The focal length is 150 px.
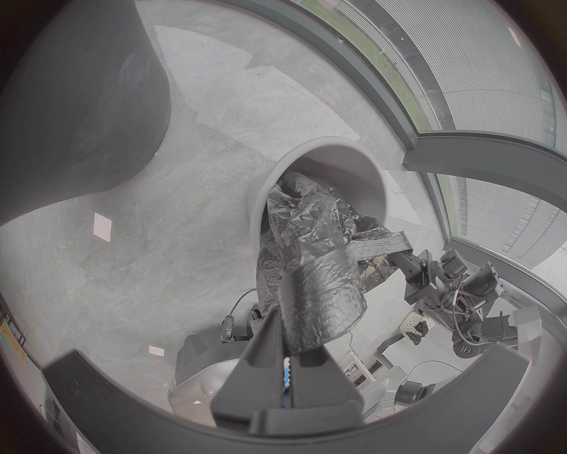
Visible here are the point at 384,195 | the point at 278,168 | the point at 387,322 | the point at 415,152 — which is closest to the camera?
the point at 278,168

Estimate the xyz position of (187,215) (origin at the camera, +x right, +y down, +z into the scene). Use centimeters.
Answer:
(-22.9, -2.8, 33.0)

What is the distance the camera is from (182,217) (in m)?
0.327

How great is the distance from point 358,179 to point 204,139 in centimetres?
32.8

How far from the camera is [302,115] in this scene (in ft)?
1.133

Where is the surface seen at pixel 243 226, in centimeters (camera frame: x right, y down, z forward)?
(-10.4, -0.3, 38.9)

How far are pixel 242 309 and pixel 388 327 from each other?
5.175 feet

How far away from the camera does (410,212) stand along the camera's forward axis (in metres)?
0.672

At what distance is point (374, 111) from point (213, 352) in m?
0.863

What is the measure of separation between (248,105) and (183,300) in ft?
1.843

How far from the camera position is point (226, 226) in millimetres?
373

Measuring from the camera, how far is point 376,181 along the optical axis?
8.39 inches

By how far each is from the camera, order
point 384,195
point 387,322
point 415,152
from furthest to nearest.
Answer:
point 387,322 > point 415,152 > point 384,195

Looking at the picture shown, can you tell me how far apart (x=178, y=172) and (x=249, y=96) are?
242 mm

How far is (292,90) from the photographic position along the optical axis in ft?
1.027

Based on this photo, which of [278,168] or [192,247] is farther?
[192,247]

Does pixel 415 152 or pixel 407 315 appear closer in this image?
pixel 415 152

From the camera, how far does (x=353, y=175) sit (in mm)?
235

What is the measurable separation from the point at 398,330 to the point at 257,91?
248.4cm

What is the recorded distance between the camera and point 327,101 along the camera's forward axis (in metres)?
0.352

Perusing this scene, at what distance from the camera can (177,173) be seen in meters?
0.293

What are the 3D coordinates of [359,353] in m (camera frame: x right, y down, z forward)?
(0.734, 1.212, 1.129)

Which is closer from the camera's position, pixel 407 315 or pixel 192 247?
pixel 192 247
